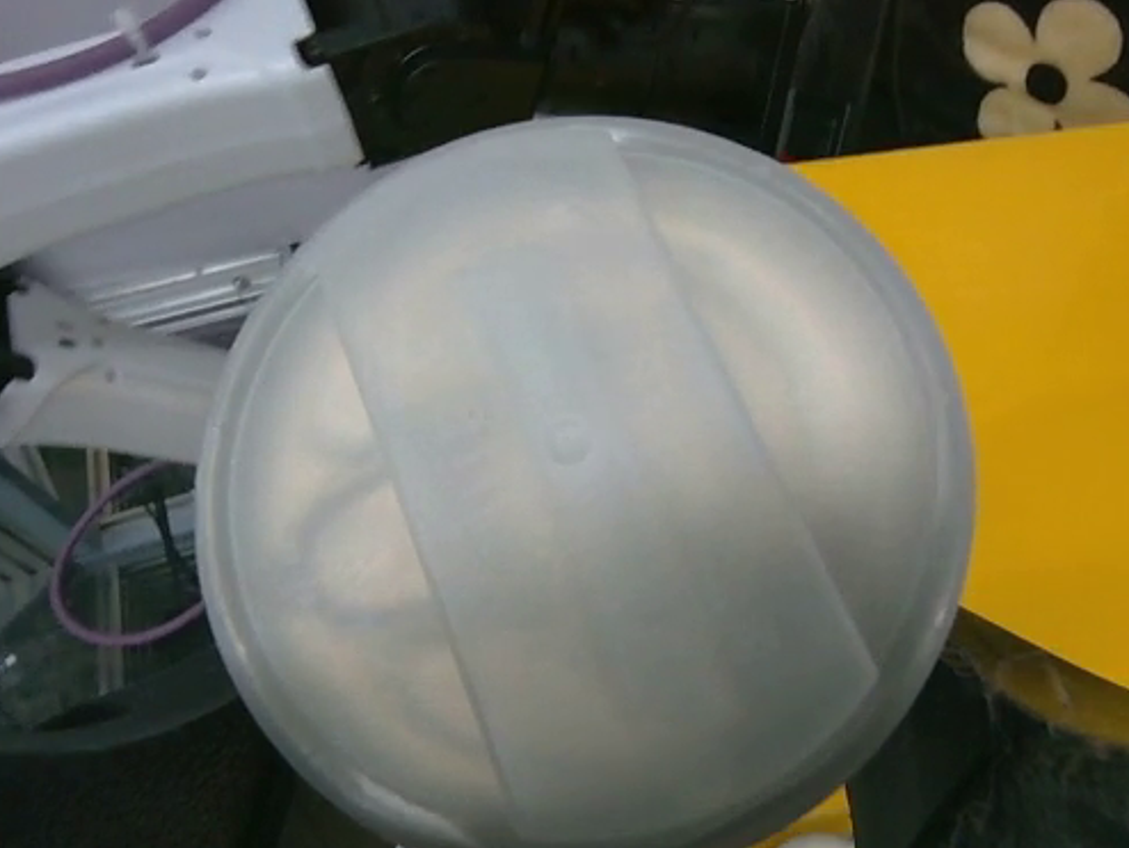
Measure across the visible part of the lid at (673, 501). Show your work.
Real size ~ 7.1 cm
Edges: (199, 501), (970, 501)
Apparent size = 970 - 199 = 771 px
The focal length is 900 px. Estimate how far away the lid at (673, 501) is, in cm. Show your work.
Depth = focal length * real size / apparent size = 900 * 7.1 / 771 = 8.3 cm
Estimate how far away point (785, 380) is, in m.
0.081
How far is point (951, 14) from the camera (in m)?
0.560
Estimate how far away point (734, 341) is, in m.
0.081
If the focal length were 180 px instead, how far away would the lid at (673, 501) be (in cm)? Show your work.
Depth = focal length * real size / apparent size = 180 * 7.1 / 771 = 1.7 cm
